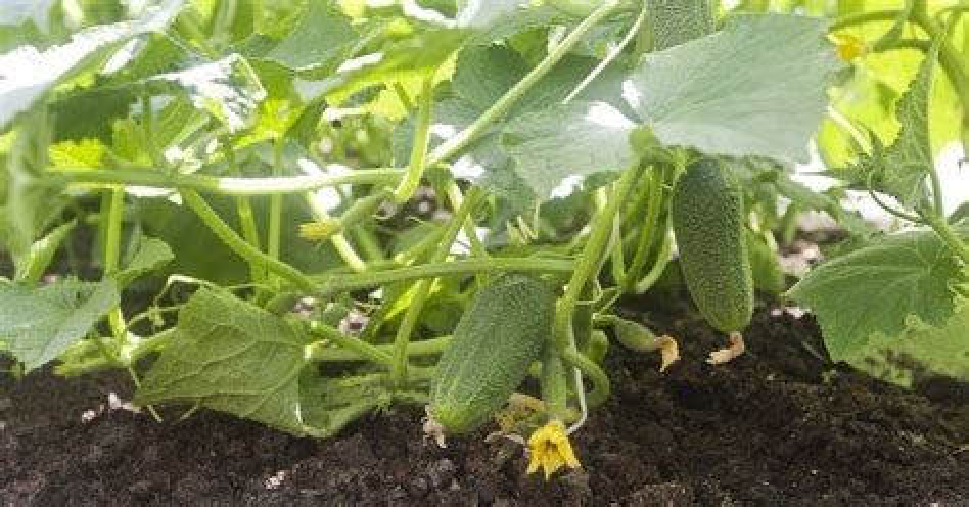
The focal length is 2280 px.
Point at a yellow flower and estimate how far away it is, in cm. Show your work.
Position in the image: (550, 450)
Opposite edges: (546, 479), (557, 420)
Size in the image = sqrt((557 - 546)^2 + (479 - 420)^2) = 60 px
Physical size ≈ 3.2 cm
Depth = focal length * physical size / size in the image = 2280 * 3.2 / 60 = 121.6 cm
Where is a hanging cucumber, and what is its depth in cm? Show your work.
Position in the image: (714, 244)
Opposite edges: (700, 160), (730, 332)
Size in the image = sqrt((730 - 700)^2 + (332 - 160)^2) = 175 px
Physical size ≈ 9.7 cm
Depth = focal length * physical size / size in the image = 2280 * 9.7 / 175 = 126.4 cm
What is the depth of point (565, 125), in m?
1.125
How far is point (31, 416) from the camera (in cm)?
147.5
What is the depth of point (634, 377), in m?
1.501
